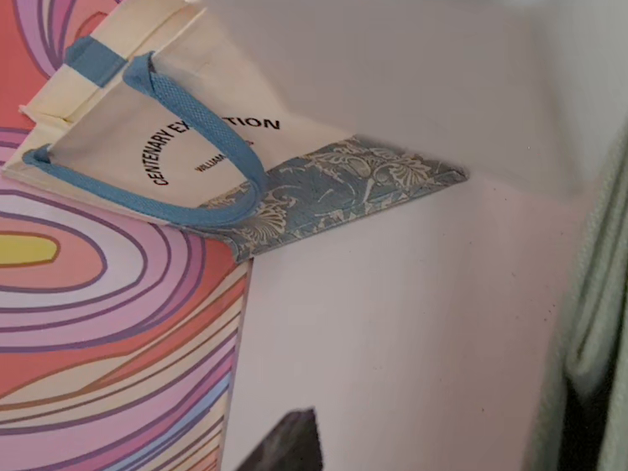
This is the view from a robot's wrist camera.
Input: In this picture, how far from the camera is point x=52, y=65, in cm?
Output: Around 66.8 cm
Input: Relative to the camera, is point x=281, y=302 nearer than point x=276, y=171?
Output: Nope
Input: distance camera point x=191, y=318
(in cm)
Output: Around 72.2 cm
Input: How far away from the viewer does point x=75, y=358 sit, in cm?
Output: Around 65.5 cm
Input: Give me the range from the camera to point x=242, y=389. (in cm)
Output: Around 67.8 cm
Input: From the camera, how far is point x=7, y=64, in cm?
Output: Around 64.5 cm
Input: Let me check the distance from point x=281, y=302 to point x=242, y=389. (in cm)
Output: Around 8.9 cm
